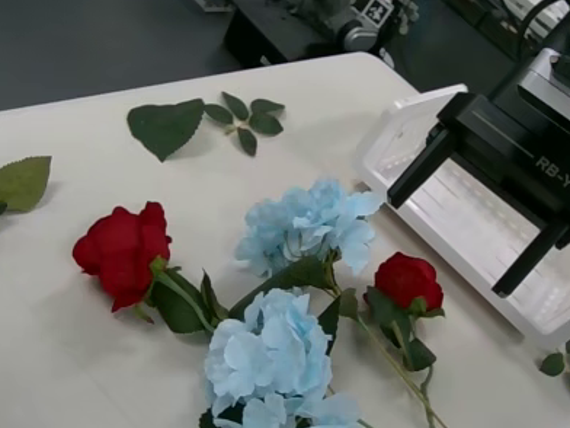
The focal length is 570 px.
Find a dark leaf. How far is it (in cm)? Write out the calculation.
Position in the image: (159, 130)
Opposite edges: (134, 135), (196, 128)
Size in the image = sqrt((196 - 134)^2 + (135 - 128)^2) = 62 px
Actual size ≈ 6.8 cm
Distance from the camera = focal length * actual size / size in the image = 570 * 6.8 / 62 = 62.5 cm
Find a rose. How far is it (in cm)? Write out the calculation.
Position in the image: (122, 251)
Opposite edges: (97, 277), (166, 224)
Size in the image = sqrt((166 - 97)^2 + (277 - 224)^2) = 87 px
Actual size ≈ 7.1 cm
Distance from the camera = focal length * actual size / size in the image = 570 * 7.1 / 87 = 46.5 cm
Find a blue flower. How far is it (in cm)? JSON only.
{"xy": [319, 222], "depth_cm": 49.5}
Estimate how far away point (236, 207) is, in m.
0.63
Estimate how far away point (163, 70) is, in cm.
212.4
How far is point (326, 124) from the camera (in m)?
0.86
